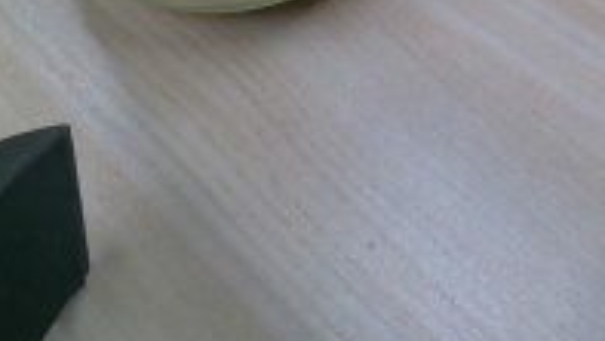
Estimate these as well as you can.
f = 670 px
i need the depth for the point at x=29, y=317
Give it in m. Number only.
0.089
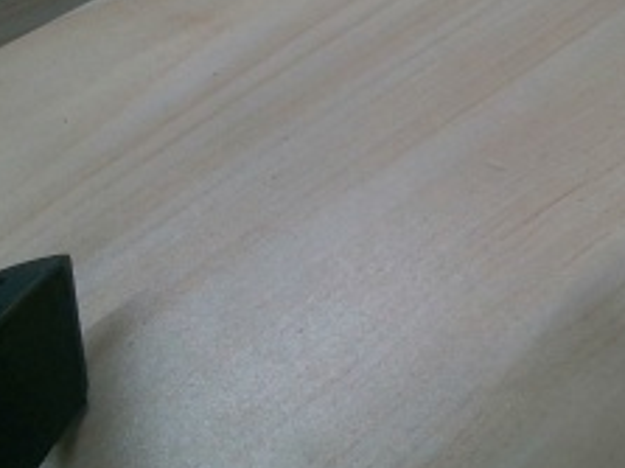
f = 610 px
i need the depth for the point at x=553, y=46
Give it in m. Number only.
0.167
